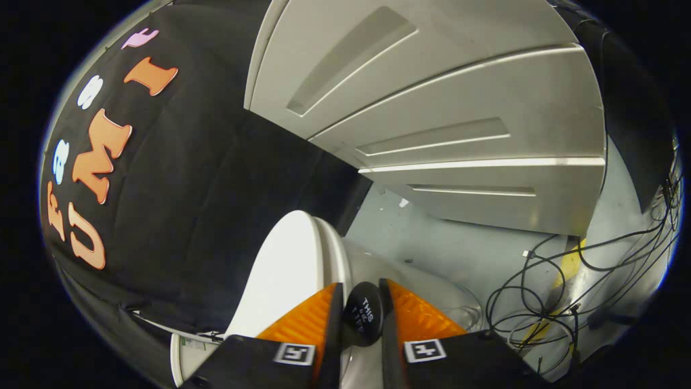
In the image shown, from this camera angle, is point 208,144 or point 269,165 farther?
point 269,165

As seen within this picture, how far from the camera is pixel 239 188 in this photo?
897mm

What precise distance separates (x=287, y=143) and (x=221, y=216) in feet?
1.629

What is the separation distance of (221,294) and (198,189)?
64.5 cm

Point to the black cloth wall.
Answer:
(192, 204)

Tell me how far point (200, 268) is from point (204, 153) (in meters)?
0.632

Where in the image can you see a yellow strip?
[564, 267]

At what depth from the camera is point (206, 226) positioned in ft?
2.766

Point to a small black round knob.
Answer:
[362,319]

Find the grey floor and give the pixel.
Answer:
(463, 243)

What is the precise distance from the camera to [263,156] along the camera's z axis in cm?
93.2

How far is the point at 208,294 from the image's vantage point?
0.867 meters

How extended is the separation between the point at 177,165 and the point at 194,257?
501 millimetres

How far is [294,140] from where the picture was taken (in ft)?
3.256

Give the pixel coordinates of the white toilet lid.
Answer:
(287, 270)

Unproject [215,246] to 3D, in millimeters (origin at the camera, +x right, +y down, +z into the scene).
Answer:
(-624, 280, 875)

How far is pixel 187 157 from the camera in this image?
2.426 ft

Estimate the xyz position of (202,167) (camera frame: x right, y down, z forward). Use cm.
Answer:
(-61.9, -13.0, 79.0)

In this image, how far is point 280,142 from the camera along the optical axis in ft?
3.138

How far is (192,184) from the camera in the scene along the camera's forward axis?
77.6 centimetres

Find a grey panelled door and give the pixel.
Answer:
[463,94]
